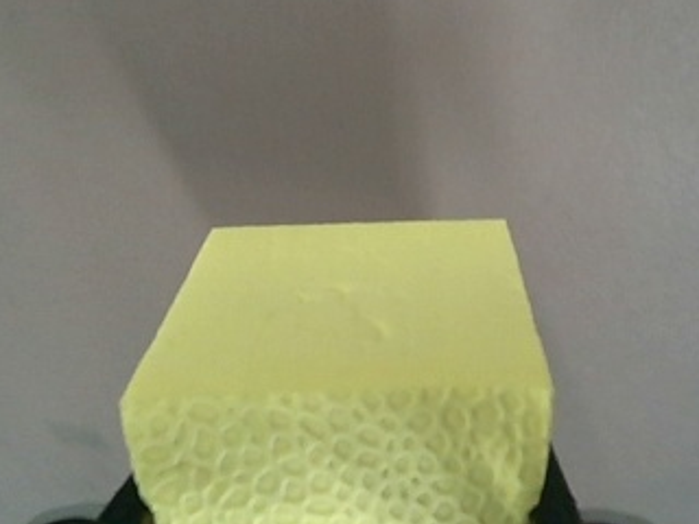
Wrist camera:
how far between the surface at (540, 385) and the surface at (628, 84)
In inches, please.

5.3

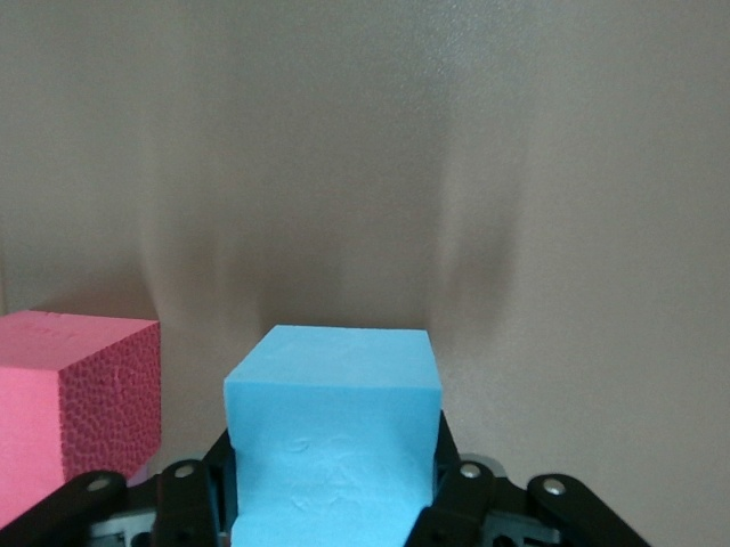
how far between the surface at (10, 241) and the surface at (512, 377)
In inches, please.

8.7

